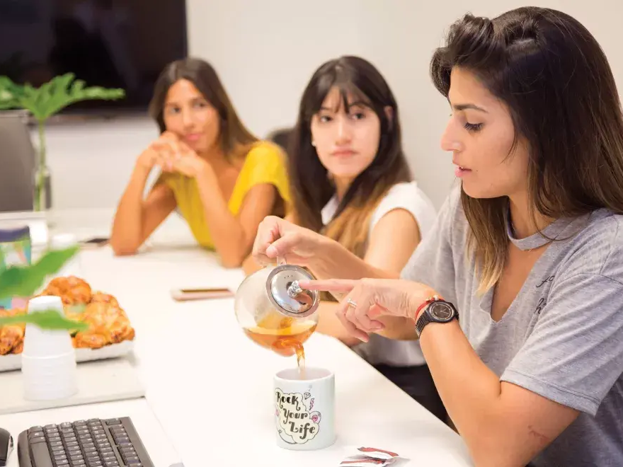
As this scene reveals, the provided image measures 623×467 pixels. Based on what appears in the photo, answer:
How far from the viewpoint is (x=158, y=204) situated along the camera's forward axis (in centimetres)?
272

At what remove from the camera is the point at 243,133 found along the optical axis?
268 centimetres

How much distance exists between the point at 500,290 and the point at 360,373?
28cm

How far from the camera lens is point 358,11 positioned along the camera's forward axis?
3.92 meters

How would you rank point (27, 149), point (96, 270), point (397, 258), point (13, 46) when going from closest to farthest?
point (397, 258) < point (96, 270) < point (27, 149) < point (13, 46)

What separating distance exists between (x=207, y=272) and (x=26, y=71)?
1.86 metres

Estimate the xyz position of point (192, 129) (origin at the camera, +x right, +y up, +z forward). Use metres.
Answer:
(-0.38, 0.34, 2.59)

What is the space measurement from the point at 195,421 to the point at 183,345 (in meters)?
0.40

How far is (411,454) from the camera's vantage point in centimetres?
105

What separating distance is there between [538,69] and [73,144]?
2.99 m

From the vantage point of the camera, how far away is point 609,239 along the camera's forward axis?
1.07m

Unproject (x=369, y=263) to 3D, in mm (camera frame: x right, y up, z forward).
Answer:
(129, -67, 1778)

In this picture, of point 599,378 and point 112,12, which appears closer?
point 599,378

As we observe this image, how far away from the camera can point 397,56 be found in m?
3.41

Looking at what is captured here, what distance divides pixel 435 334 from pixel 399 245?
0.72 metres

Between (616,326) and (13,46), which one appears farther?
(13,46)

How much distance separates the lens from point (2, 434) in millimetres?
1050

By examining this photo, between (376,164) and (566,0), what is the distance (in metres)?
0.67

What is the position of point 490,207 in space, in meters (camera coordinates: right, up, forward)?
(0.29, 0.04, 1.30)

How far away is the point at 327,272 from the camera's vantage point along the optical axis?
1.54 m

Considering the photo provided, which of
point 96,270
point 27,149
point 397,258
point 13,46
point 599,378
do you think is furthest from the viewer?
point 13,46

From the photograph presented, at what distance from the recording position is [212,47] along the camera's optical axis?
12.6ft

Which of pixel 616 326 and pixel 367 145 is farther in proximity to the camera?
pixel 367 145
